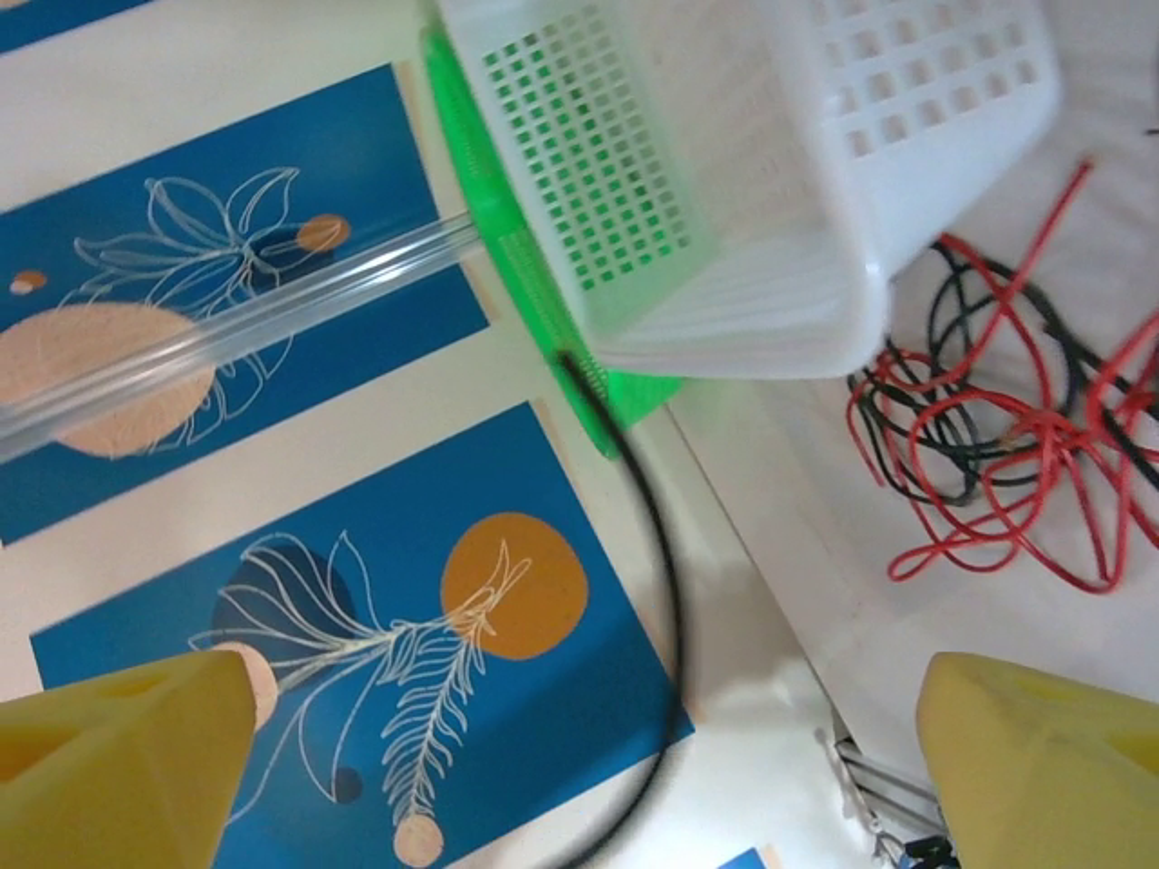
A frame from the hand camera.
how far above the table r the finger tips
I'd estimate 0.199 metres.
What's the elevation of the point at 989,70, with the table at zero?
It's 0.036 metres up.
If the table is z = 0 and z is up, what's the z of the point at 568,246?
Its height is 0.091 metres.
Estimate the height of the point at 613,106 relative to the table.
It's 0.031 metres up.
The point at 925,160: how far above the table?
Its height is 0.070 metres.
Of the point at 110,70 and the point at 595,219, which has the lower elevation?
It's the point at 595,219.
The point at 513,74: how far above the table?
It's 0.080 metres up.
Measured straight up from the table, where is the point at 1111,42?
It's 0.000 metres up.
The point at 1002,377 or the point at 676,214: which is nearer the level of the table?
It's the point at 1002,377.
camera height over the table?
It's 0.197 metres up.
